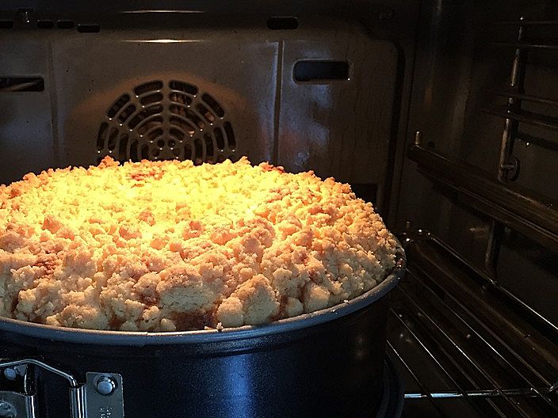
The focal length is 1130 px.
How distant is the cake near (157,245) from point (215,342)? 3.6 inches
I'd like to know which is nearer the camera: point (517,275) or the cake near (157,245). The cake near (157,245)
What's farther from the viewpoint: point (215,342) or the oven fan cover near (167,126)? The oven fan cover near (167,126)
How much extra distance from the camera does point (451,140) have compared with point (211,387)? 10.6 inches
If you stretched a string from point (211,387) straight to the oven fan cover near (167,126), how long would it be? 12.6 inches
